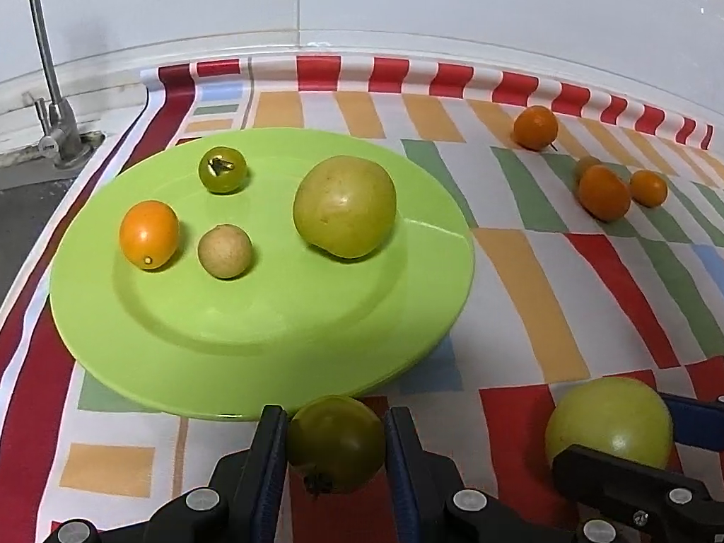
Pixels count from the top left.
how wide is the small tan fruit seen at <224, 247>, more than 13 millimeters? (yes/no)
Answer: Yes.
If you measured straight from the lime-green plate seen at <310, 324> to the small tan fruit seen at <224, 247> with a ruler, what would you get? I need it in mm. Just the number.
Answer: 53
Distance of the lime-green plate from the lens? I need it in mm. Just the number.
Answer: 191
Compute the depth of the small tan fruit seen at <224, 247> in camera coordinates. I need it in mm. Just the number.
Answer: 195
